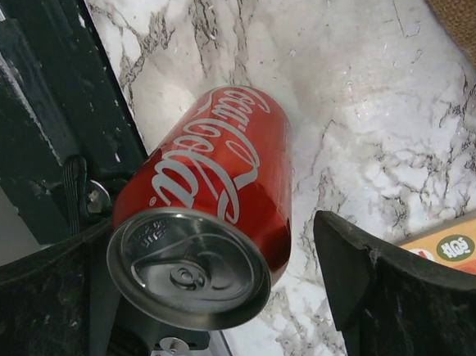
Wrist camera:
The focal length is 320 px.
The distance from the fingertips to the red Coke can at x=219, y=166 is 5.2 cm.
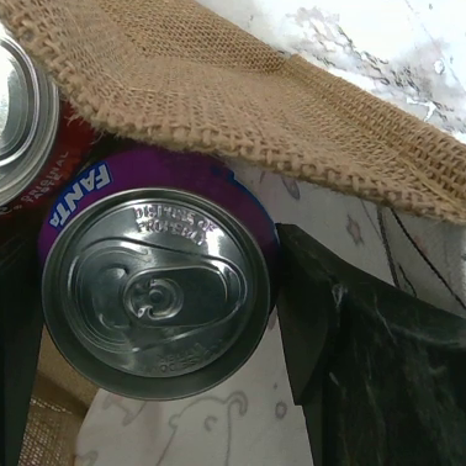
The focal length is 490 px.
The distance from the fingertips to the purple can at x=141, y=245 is 4.6 cm.
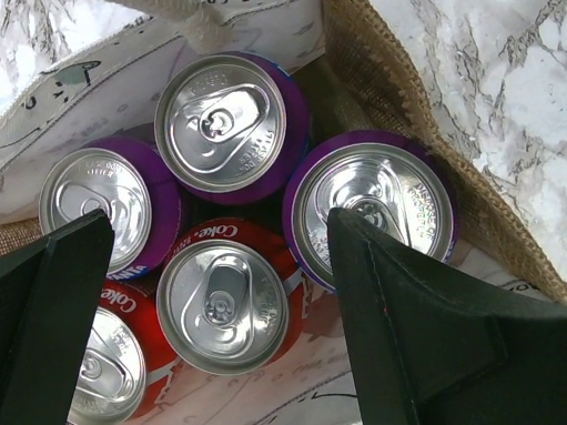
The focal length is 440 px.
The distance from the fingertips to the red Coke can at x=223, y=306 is 4.2 cm.
